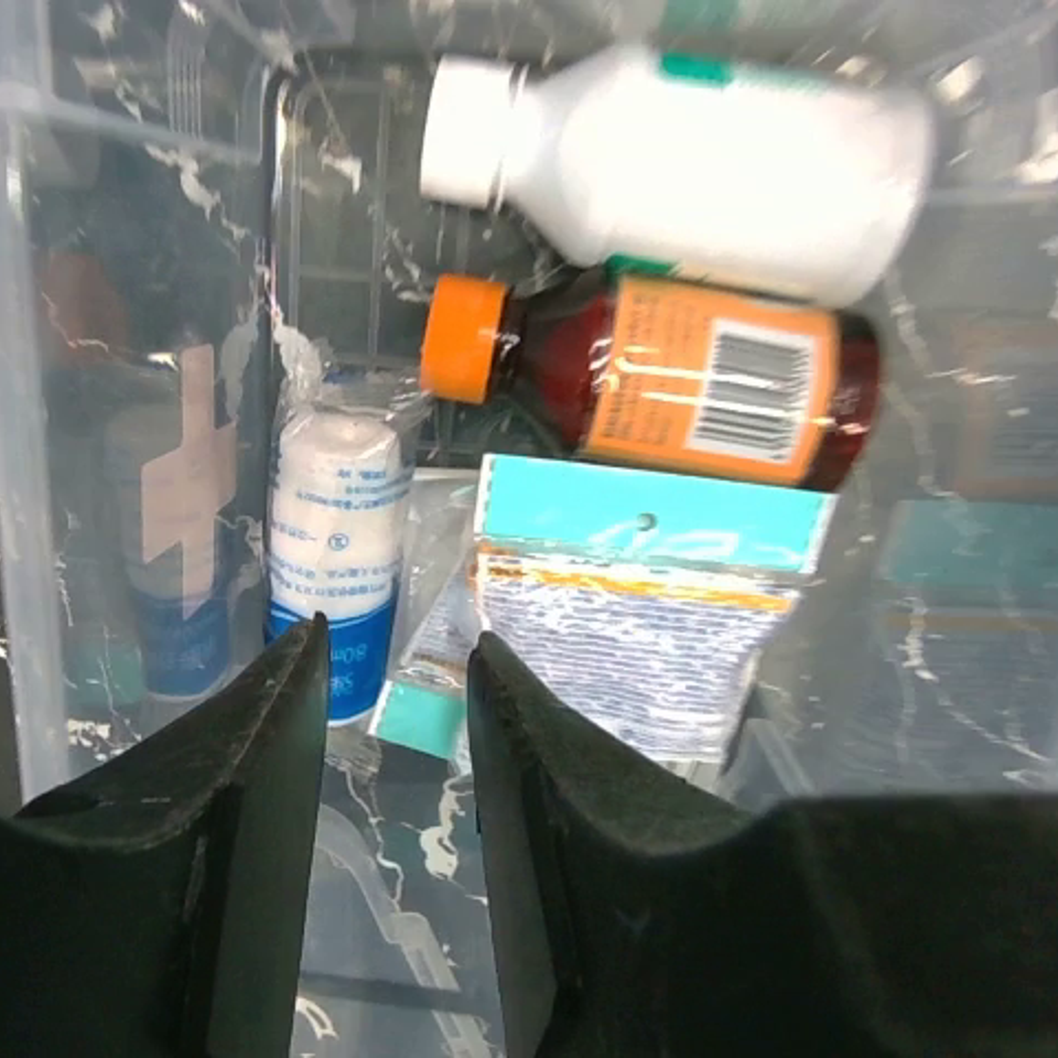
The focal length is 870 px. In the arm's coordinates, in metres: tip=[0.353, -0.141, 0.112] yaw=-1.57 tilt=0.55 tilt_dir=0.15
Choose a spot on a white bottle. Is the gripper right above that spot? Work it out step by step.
White bottle: at (710, 144)
Going straight down, the gripper lands at: (427, 513)
Gap right in the picture: about 0.056 m
Gap up in the picture: about 0.084 m
Picture right, in the arm's axes = (cos(yaw), sin(yaw)) = (cos(-1.57), sin(-1.57)) = (0.001, -1.000)
Picture up, in the arm's axes = (-sin(yaw), cos(yaw)) = (1.000, 0.001)
Move = gap right * picture right + gap up * picture up = 0.056 * (0.001, -1.000) + 0.084 * (1.000, 0.001) = (0.084, -0.056) m
Goal = tip + move = (0.353, -0.141) + (0.084, -0.056) = (0.437, -0.197) m
Distance to move = sqrt(0.084^2 + (-0.056)^2) = 0.101 m
Lined up (within 0.02 m)? 0.101 >= 0.02, so no
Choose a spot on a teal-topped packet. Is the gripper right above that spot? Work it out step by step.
Teal-topped packet: at (638, 607)
Going straight down, the gripper lands at: (427, 513)
Gap right in the picture: about 0.051 m
Gap up in the picture: about -0.016 m
Picture right, in the arm's axes = (cos(yaw), sin(yaw)) = (cos(-1.57), sin(-1.57)) = (0.001, -1.000)
Picture up, in the arm's axes = (-sin(yaw), cos(yaw)) = (1.000, 0.001)
Move = gap right * picture right + gap up * picture up = 0.051 * (0.001, -1.000) + (-0.016) * (1.000, 0.001) = (-0.016, -0.051) m
Goal = tip + move = (0.353, -0.141) + (-0.016, -0.051) = (0.337, -0.192) m
Distance to move = sqrt((-0.016)^2 + (-0.051)^2) = 0.053 m
Lined up (within 0.02 m)? 0.053 >= 0.02, so no
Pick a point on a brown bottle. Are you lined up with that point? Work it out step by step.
Brown bottle: at (688, 397)
Going straight down, the gripper lands at: (427, 513)
Gap right in the picture: about 0.057 m
Gap up in the picture: about 0.034 m
Picture right, in the arm's axes = (cos(yaw), sin(yaw)) = (cos(-1.57), sin(-1.57)) = (0.001, -1.000)
Picture up, in the arm's axes = (-sin(yaw), cos(yaw)) = (1.000, 0.001)
Move = gap right * picture right + gap up * picture up = 0.057 * (0.001, -1.000) + 0.034 * (1.000, 0.001) = (0.034, -0.057) m
Goal = tip + move = (0.353, -0.141) + (0.034, -0.057) = (0.387, -0.198) m
Distance to move = sqrt(0.034^2 + (-0.057)^2) = 0.066 m
Lined up (within 0.02 m)? 0.066 >= 0.02, so no
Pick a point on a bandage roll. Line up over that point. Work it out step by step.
Bandage roll: at (331, 554)
Going straight down, the gripper lands at: (427, 513)
Gap right in the picture: about -0.022 m
Gap up in the picture: about -0.007 m
Picture right, in the arm's axes = (cos(yaw), sin(yaw)) = (cos(-1.57), sin(-1.57)) = (0.001, -1.000)
Picture up, in the arm's axes = (-sin(yaw), cos(yaw)) = (1.000, 0.001)
Move = gap right * picture right + gap up * picture up = -0.022 * (0.001, -1.000) + (-0.007) * (1.000, 0.001) = (-0.007, 0.022) m
Goal = tip + move = (0.353, -0.141) + (-0.007, 0.022) = (0.346, -0.119) m
Distance to move = sqrt((-0.007)^2 + 0.022^2) = 0.023 m
Already lined up (within 0.02 m)? 0.023 >= 0.02, so no
